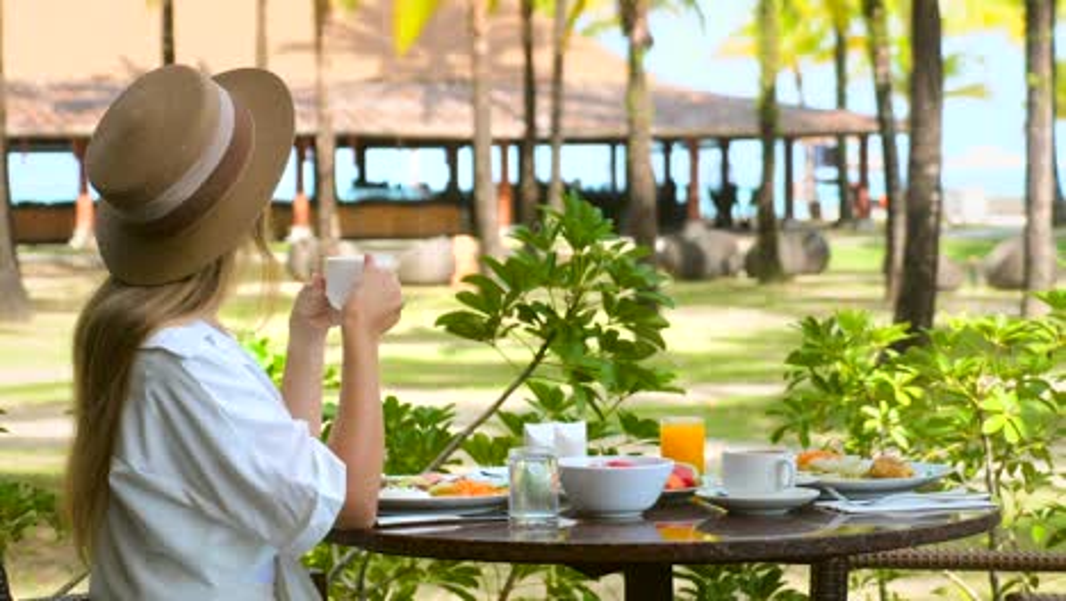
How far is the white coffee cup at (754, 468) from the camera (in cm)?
271.3
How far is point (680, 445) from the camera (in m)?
3.033
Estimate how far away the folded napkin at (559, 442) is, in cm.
297.9
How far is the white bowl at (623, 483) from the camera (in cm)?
269.3
